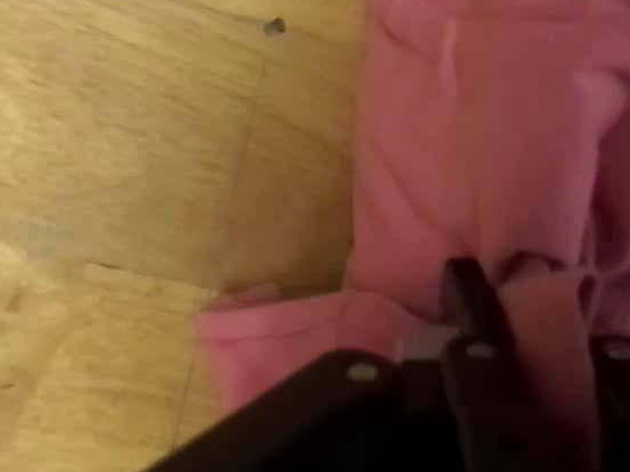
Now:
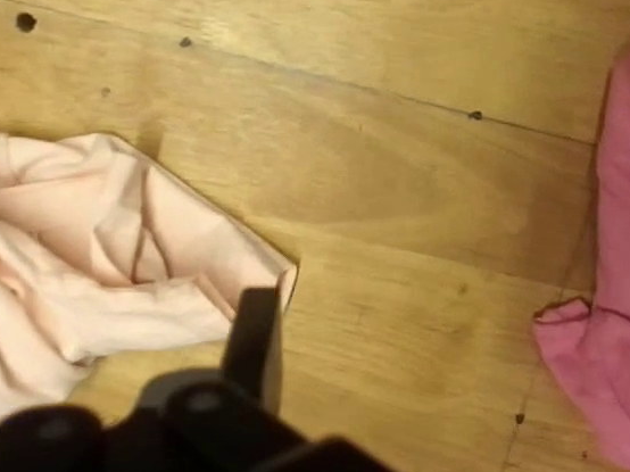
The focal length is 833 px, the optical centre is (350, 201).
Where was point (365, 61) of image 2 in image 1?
out of view
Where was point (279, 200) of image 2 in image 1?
out of view
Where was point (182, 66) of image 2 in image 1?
out of view
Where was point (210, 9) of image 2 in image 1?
out of view
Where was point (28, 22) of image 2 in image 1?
out of view
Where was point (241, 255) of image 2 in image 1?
out of view
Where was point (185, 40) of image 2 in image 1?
out of view
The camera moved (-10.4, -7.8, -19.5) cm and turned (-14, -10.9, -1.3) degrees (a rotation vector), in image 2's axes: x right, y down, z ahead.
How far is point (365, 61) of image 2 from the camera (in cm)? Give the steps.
Match in image 1: out of view, so can't triangulate
Depth by eye ≈ 40.1 cm
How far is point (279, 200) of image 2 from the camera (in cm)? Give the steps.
Match in image 1: out of view, so can't triangulate
Depth by eye ≈ 42.2 cm
